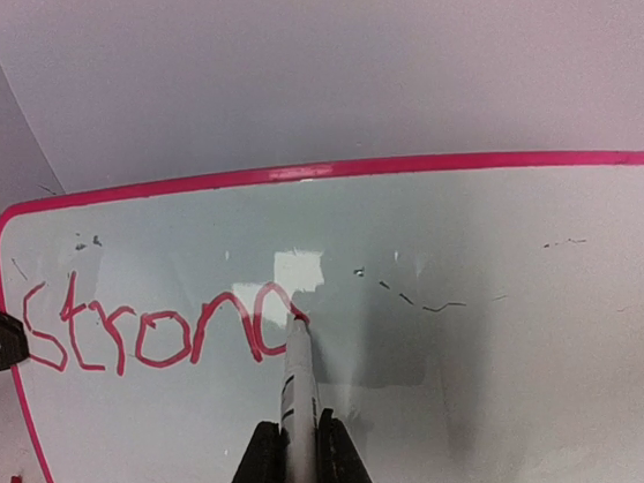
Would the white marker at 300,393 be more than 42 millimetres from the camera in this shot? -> yep
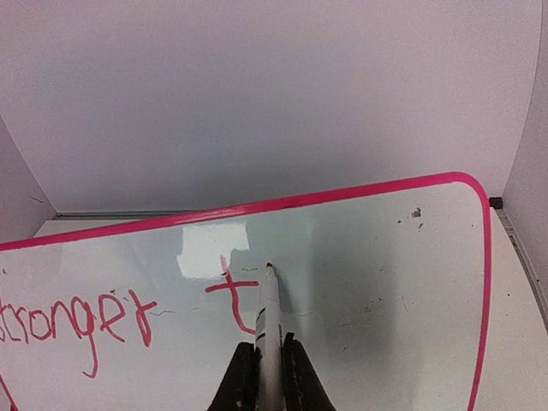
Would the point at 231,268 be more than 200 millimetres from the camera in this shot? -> nope
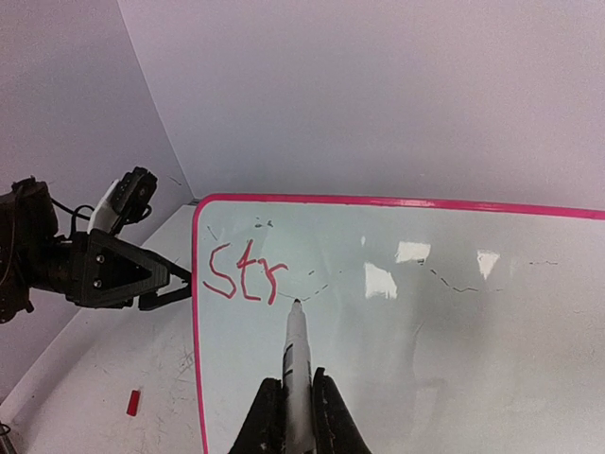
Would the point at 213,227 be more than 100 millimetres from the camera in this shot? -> yep
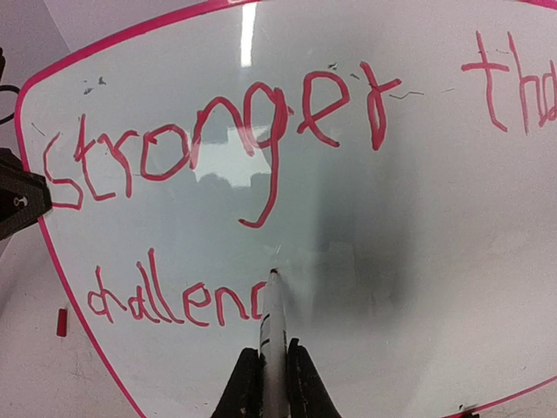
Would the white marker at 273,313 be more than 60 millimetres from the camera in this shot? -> yep
